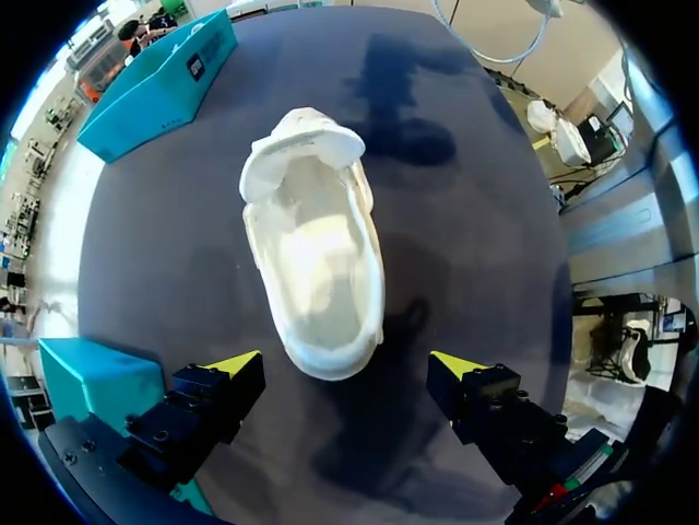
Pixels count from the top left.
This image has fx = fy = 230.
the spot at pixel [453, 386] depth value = 3 in
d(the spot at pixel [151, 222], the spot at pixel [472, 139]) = 20 in
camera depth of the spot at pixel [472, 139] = 11 in
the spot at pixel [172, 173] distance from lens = 11 in
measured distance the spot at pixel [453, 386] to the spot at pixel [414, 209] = 9 in
